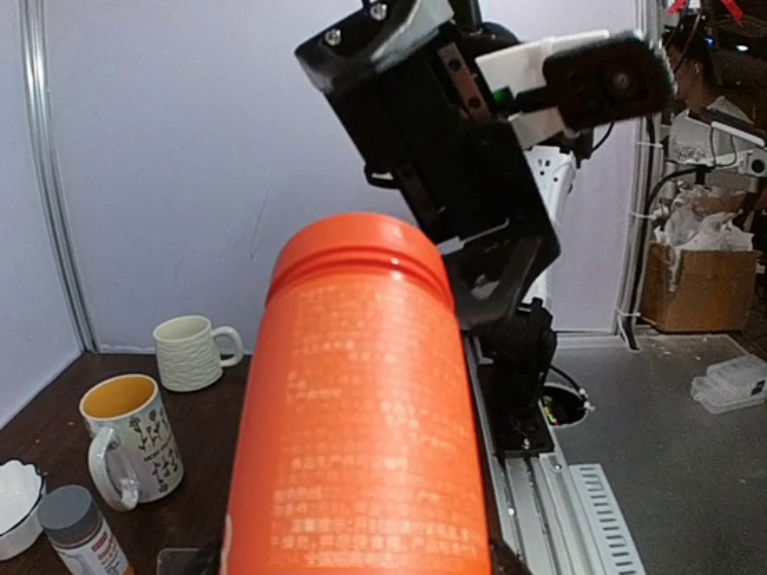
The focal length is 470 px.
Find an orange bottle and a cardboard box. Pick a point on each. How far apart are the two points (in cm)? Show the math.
Orange bottle: at (356, 542), depth: about 6.2 cm
Cardboard box: at (713, 295), depth: about 66.3 cm
Gap across the image: about 66.2 cm
Depth gap = 66.3 - 6.2 = 60.1 cm
Distance = sqrt(gap across the image^2 + depth gap^2) = sqrt(66.2^2 + 60.1^2) = 89.4 cm
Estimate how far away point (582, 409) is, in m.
0.553
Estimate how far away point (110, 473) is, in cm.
42.0
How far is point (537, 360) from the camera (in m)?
0.496
